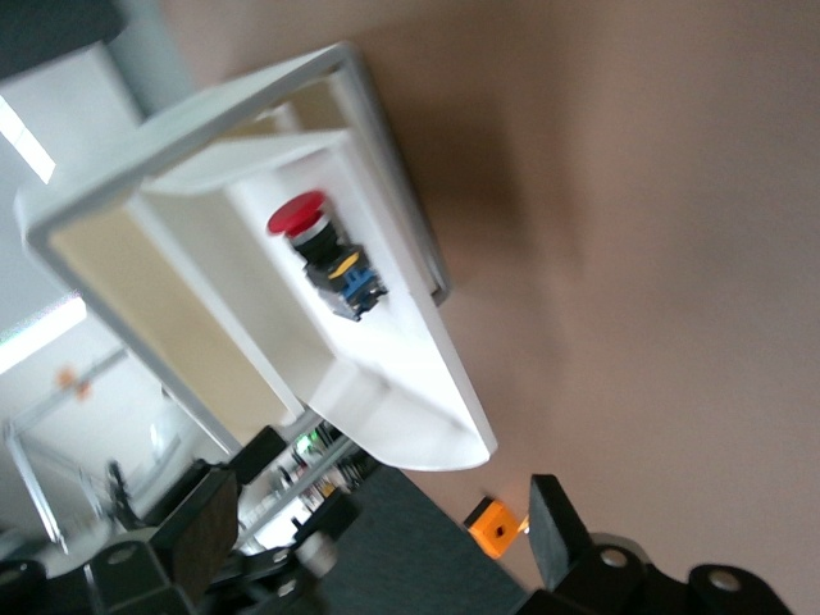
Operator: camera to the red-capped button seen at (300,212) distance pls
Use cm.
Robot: 27.9
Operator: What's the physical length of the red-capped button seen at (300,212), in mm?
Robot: 37
